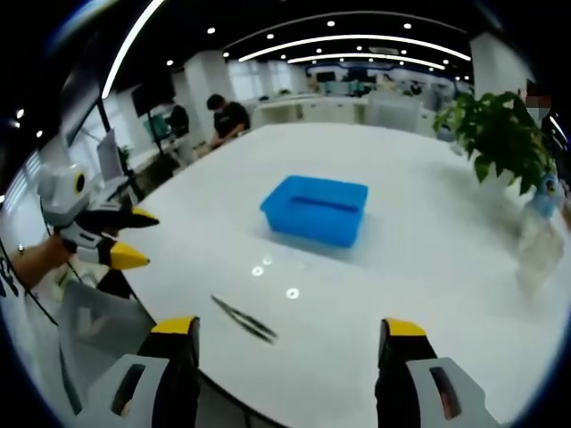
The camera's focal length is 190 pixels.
How far does the point at (314, 368) lie from the point of view of this shot? Use millimetres.
172
What depth does the camera see the point at (426, 327) at? Use millimetres.
172
Camera distance of the point at (251, 69)? Use millimetres.
3887
Work out how far the point at (245, 117) is from the point at (417, 317). Use millimetres.
2304
